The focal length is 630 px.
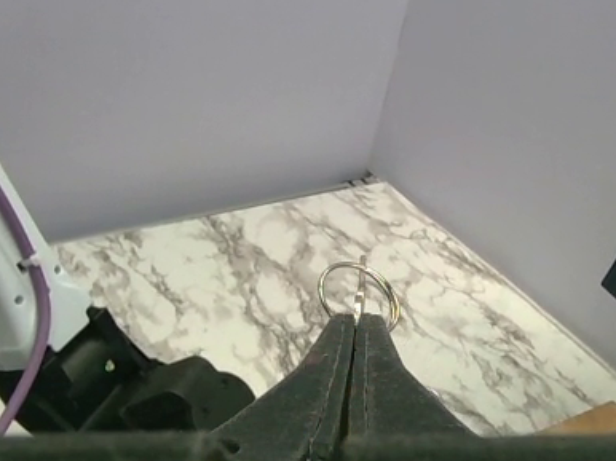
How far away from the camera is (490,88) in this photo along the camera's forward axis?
0.924 m

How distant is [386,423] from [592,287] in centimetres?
86.3

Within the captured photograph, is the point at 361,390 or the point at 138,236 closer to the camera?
the point at 361,390

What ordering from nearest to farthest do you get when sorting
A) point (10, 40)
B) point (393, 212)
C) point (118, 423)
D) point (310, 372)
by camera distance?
point (310, 372)
point (118, 423)
point (10, 40)
point (393, 212)

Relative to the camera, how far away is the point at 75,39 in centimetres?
77.2

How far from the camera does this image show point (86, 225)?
929mm

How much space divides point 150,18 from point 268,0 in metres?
0.168

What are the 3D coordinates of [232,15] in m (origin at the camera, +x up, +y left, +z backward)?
(0.289, 0.100, -0.867)

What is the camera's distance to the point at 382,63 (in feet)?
3.511

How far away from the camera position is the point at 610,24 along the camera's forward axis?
2.451ft

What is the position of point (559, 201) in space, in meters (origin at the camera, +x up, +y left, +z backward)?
(0.041, -0.360, -0.865)

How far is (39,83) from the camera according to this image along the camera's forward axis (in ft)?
2.560

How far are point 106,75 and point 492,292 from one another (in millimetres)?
616

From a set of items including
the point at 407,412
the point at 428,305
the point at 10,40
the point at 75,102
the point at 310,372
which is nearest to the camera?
the point at 407,412

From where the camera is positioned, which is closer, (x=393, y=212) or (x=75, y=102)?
(x=75, y=102)

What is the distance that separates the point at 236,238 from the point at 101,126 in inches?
9.32

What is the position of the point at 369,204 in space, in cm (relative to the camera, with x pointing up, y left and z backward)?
(4.4, -10.8, -108.2)

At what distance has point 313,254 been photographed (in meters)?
0.943

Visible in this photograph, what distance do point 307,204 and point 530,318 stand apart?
1.315 ft

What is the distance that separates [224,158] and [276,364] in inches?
14.86

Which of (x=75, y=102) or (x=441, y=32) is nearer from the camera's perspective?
(x=75, y=102)

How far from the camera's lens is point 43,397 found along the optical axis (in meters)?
0.413

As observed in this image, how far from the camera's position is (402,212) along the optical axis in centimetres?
108.1
